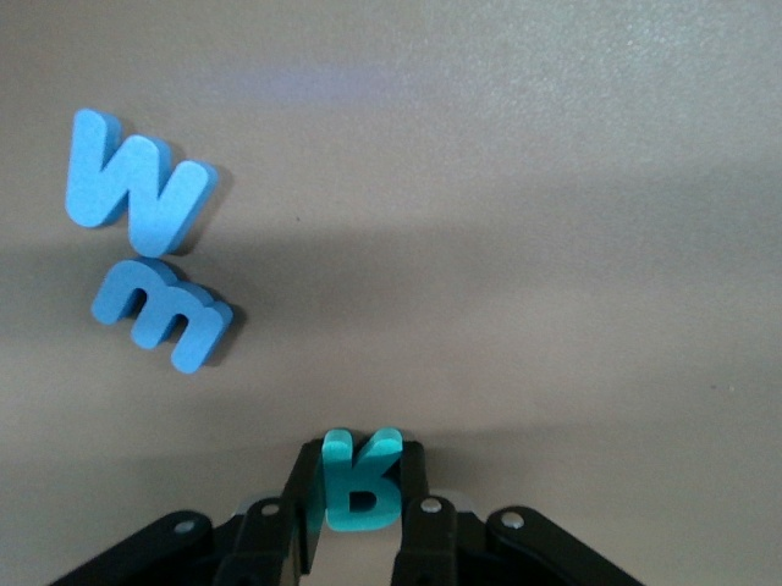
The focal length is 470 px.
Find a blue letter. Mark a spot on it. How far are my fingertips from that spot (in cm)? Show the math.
Where the fingertips would meet: at (362, 466), depth ≈ 16.4 cm
Blue letter: at (172, 298), depth ≈ 13.9 cm
Forward = object depth - fingertip depth = 13.9 - 16.4 = -2.5 cm
Right of the fingertips ≈ -5.4 cm
Down from the fingertips ≈ -5.9 cm
Distance = sqrt(forward^2 + right^2 + down^2) = sqrt((-2.5)^2 + (-5.4)^2 + (-5.9)^2) = 8.4 cm
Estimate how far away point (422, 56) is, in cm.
12.5
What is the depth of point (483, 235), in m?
0.137
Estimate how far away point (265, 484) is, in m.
0.163
